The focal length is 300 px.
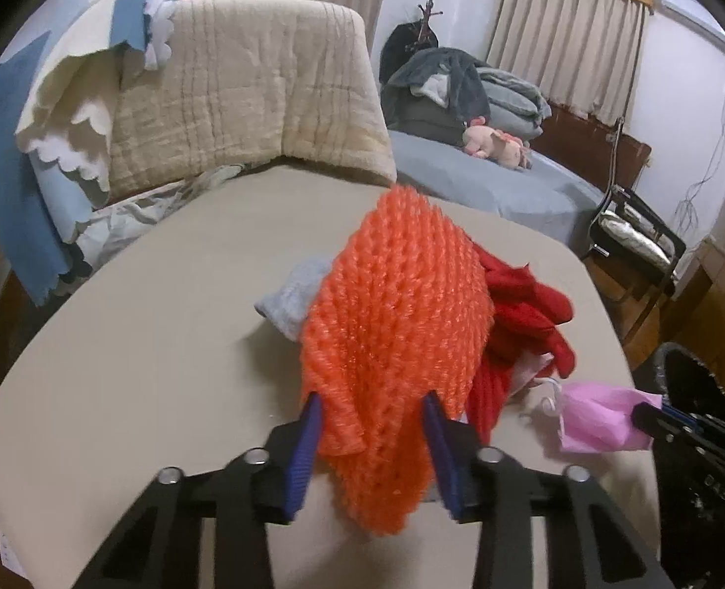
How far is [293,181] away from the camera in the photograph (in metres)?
0.41

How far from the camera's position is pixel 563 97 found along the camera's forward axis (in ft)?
5.53

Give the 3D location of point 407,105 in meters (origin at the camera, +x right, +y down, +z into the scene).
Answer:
(0.208, -0.926, 1.257)

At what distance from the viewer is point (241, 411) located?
0.509ft

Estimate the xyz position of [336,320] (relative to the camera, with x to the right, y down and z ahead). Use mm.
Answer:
(-11, 11, 126)

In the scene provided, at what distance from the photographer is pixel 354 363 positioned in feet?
0.40

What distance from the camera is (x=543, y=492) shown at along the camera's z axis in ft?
0.18

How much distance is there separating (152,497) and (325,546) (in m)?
0.10

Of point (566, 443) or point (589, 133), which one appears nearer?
point (566, 443)

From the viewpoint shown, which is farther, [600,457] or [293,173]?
[293,173]

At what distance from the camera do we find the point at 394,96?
124.3 cm

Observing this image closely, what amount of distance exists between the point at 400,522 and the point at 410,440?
41 mm

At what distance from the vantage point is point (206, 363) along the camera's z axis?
17.5 centimetres

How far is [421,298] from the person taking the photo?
124 millimetres

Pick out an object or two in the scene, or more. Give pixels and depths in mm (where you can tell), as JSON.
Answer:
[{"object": "mask", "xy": [600, 419], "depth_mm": 138}, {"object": "beige table", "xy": [175, 300], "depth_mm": 211}, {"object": "blanket-draped chair", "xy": [249, 93], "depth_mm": 324}, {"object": "grey sock", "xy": [293, 295]}, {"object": "orange foam net", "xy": [397, 320]}]

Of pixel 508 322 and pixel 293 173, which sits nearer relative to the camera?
pixel 508 322

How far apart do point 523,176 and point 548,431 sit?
46.48 inches

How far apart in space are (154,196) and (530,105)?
79.01 inches
